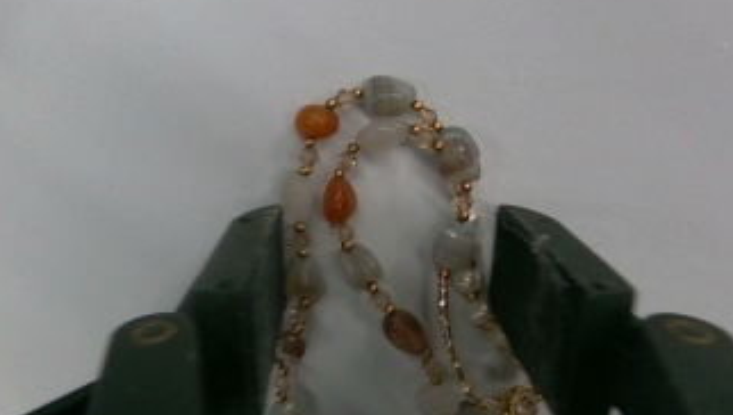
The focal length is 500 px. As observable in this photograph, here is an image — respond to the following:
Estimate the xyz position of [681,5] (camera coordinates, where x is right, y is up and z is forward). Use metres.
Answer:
(0.066, 0.042, 0.106)

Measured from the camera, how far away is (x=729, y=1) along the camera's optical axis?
10.6 centimetres

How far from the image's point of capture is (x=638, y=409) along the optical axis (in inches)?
2.49

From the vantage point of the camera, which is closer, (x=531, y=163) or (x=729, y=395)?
(x=729, y=395)

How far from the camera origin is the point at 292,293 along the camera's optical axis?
0.105 m

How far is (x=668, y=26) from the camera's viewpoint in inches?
4.18

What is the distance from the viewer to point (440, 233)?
10.7 cm

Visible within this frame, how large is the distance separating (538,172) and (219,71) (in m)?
0.071

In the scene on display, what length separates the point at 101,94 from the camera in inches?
4.14

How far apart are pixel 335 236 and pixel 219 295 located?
4.4 centimetres

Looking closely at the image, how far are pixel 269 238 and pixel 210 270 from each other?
14 mm

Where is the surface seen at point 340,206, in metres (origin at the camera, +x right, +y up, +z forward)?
(-0.006, 0.000, 0.102)

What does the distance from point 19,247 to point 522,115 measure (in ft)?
0.372

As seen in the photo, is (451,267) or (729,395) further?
(451,267)

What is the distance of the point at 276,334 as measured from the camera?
8.2cm

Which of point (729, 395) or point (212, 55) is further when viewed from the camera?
point (212, 55)

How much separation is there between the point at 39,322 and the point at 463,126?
0.336 feet

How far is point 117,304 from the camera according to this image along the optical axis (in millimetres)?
106

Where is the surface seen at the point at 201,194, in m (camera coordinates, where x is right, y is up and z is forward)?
(-0.036, 0.003, 0.106)

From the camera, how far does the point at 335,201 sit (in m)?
0.102
